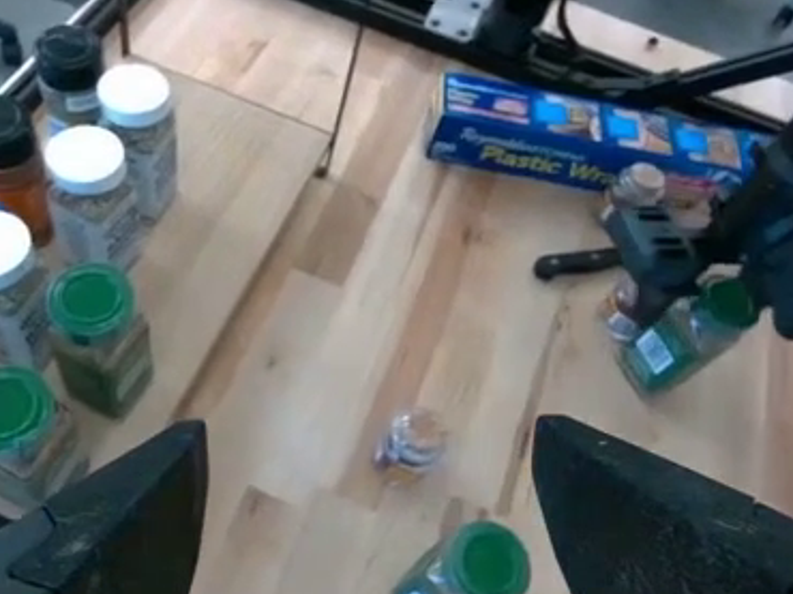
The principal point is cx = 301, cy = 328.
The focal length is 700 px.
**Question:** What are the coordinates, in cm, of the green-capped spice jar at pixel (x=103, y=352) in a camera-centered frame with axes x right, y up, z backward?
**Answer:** (-10.4, -1.3, -36.6)

